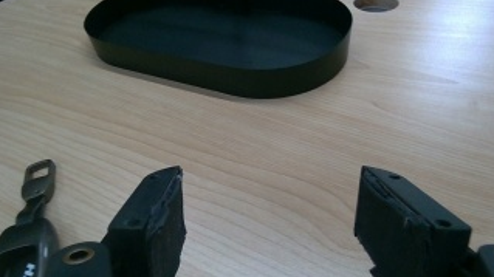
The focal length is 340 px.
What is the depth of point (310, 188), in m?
0.227
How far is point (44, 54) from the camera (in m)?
0.392
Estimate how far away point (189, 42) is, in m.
0.369
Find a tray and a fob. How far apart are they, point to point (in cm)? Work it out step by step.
Tray: pixel (239, 82), depth ≈ 28.6 cm
Fob: pixel (22, 243), depth ≈ 19.9 cm
Offset across the image ≈ 17.5 cm
Depth offset = 28.6 - 19.9 = 8.7 cm
Distance = √(offset across the image² + depth offset²) = √(17.5² + 8.7²) = 19.5 cm
